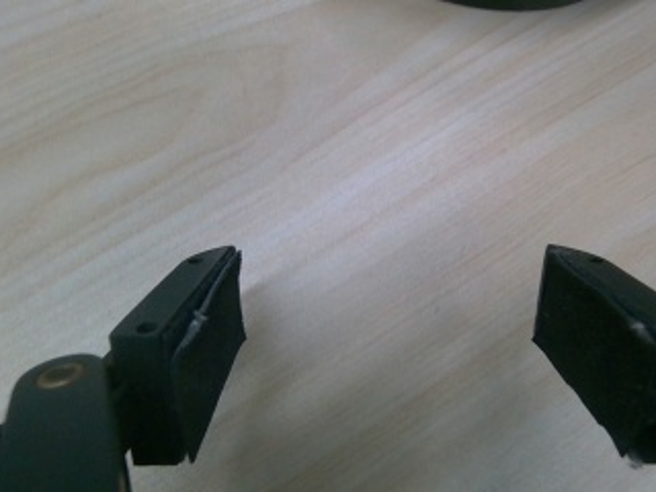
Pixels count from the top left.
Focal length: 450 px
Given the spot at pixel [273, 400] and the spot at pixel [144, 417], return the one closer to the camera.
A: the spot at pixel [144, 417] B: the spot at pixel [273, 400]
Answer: A: the spot at pixel [144, 417]
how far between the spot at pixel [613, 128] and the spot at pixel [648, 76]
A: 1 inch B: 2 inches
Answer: A: 1 inch
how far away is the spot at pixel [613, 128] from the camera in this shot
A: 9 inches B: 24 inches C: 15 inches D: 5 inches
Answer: D: 5 inches
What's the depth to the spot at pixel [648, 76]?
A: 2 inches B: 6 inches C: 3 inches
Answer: B: 6 inches
